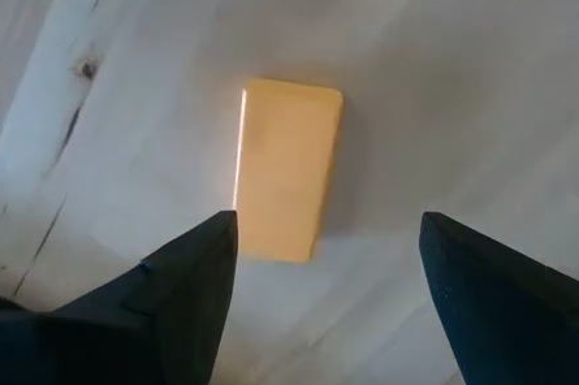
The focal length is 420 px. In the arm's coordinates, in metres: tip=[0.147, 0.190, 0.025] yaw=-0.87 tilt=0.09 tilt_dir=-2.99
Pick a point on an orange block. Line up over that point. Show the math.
Orange block: at (290, 112)
Going straight down, the gripper lands at: (334, 182)
Error right in the picture: about -0.014 m
Error up in the picture: about 0.024 m
Picture right, in the arm's axes = (cos(yaw), sin(yaw)) = (cos(-0.87), sin(-0.87)) = (0.645, -0.764)
Picture up, in the arm's axes = (-sin(yaw), cos(yaw)) = (0.764, 0.645)
Move = error right * picture right + error up * picture up = -0.014 * (0.645, -0.764) + 0.024 * (0.764, 0.645) = (0.009, 0.026) m
Target = tip + move = (0.147, 0.190) + (0.009, 0.026) = (0.156, 0.216) m
Length of the move = sqrt(0.009^2 + 0.026^2) = 0.028 m
Already lined up (within 0.02 m)? 0.028 >= 0.02, so no
